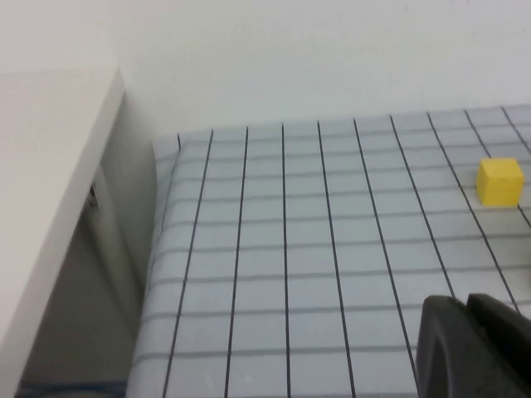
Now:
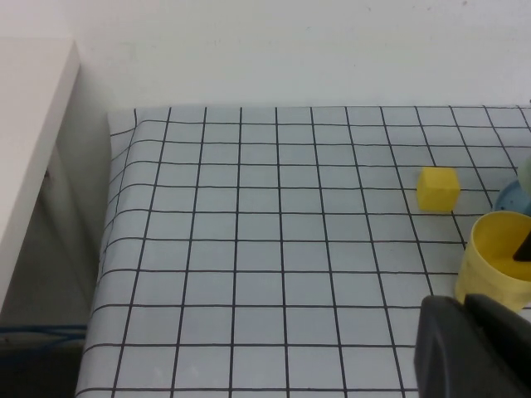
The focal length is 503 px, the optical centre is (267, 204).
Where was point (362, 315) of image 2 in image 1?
hidden
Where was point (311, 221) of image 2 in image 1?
[364, 224]
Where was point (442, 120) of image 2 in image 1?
[495, 120]
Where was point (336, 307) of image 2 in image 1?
[400, 308]
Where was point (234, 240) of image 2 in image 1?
[284, 246]
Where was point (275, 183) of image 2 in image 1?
[323, 190]
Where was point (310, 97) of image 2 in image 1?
[352, 109]
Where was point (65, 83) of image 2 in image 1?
[109, 106]
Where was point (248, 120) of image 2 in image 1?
[290, 134]
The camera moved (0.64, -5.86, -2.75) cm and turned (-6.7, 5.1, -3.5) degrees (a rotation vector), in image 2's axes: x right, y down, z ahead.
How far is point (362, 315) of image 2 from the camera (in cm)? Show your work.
Match in image 1: hidden, so can't triangulate
Depth ≈ 49.8 cm
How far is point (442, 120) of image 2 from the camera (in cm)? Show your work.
Match in image 1: (495, 120)
Lens distortion: small
Corrected for the turn = (495, 120) rotated by (6.7, -5.1, 3.5) degrees = (454, 75)
Parallax in y = 75 − 120 = -45 px
Pixels from centre = 75 − 204 = -129 px
Depth = (focal length × move down − pixels from centre × move ahead) ÷ parallax = (503 × (-5.86) − (-129) × (-2.75)) ÷ (-45) = (-2947.58 − 354.75) ÷ (-45) = -3302.33 ÷ (-45) = 73.4 cm
